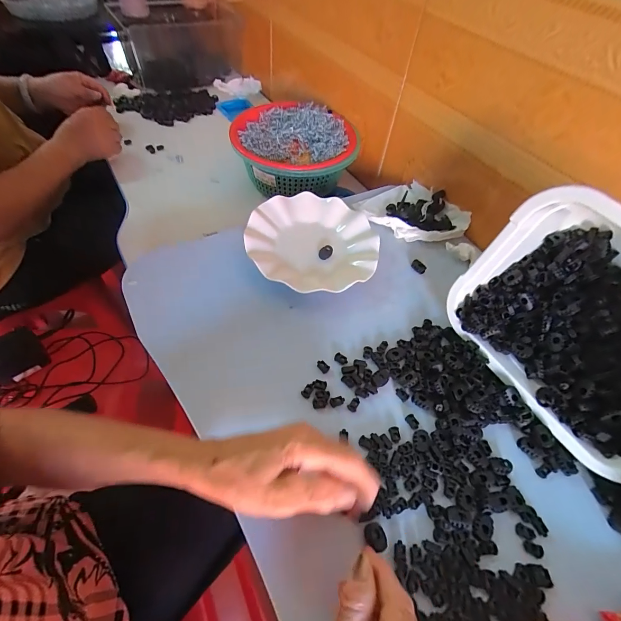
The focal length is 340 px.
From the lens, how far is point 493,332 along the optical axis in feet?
1.262

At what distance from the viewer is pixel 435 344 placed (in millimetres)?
405

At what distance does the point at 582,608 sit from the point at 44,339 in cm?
82.6

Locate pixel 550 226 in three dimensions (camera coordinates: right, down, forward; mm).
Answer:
(283, -99, 395)

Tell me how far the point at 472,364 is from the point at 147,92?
3.388 feet

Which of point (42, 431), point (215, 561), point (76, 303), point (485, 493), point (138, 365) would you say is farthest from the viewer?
point (76, 303)

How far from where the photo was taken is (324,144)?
2.037 ft

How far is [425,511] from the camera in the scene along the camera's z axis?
0.304m

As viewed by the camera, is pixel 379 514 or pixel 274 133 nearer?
pixel 379 514

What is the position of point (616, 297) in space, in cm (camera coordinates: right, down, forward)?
(33.2, -1.4, 36.4)

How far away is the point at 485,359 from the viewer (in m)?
0.384

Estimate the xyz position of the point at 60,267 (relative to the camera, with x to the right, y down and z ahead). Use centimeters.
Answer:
(-49.4, -8.5, 66.2)

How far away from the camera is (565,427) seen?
0.343m

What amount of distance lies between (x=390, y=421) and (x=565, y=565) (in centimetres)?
18.3

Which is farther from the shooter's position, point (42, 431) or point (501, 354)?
point (501, 354)

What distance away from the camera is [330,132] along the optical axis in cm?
63.2

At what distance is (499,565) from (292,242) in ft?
1.364

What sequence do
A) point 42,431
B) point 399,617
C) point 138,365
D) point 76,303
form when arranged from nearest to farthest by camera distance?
1. point 399,617
2. point 42,431
3. point 138,365
4. point 76,303

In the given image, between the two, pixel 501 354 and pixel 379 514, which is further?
pixel 501 354

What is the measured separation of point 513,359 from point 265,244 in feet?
1.117

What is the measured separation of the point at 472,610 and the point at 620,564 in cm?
14.6

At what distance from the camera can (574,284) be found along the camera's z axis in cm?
38.5

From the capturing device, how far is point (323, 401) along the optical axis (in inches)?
14.04
